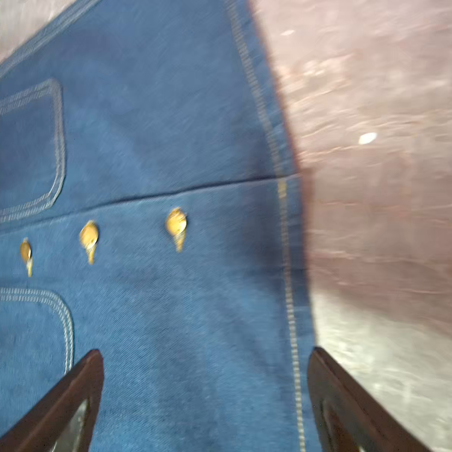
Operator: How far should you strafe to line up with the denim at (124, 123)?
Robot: Left 6.3cm.
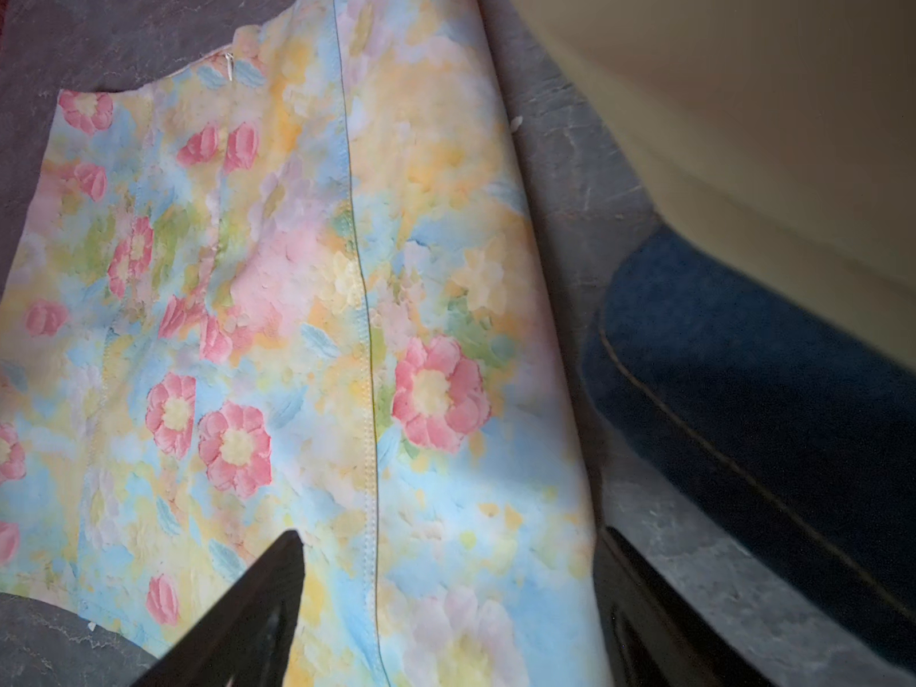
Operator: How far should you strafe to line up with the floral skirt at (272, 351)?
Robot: Left 8.3cm.
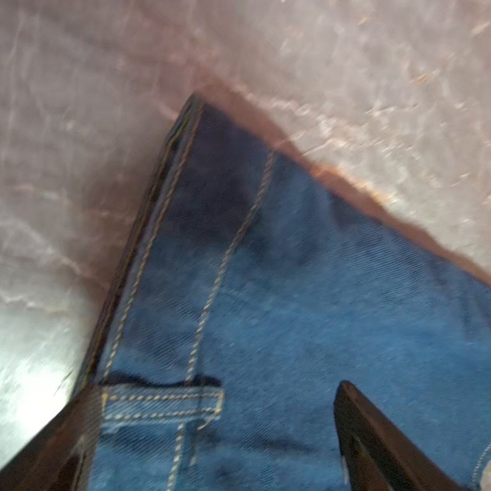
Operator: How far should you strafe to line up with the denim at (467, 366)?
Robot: Right 21.2cm.
